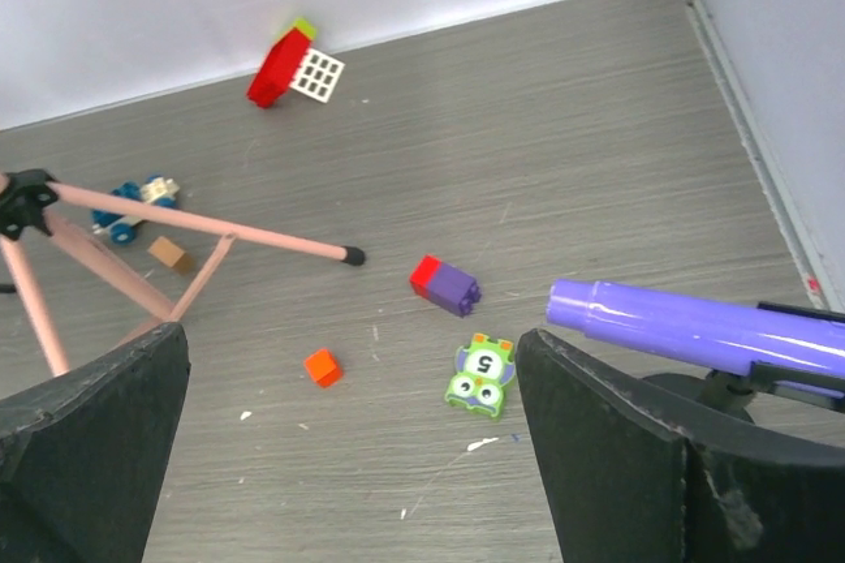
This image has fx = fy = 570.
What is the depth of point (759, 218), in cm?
51.6
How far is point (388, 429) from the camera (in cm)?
51.8
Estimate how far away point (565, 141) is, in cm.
61.7
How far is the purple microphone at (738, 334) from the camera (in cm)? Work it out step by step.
Real size ≈ 3.1 cm
Opposite edges: (730, 372), (745, 306)
Size in pixels = sqrt((745 - 730)^2 + (372 - 306)^2) = 68 px
Distance from the camera = focal length * real size / size in pixels = 570 * 3.1 / 68 = 26.0 cm
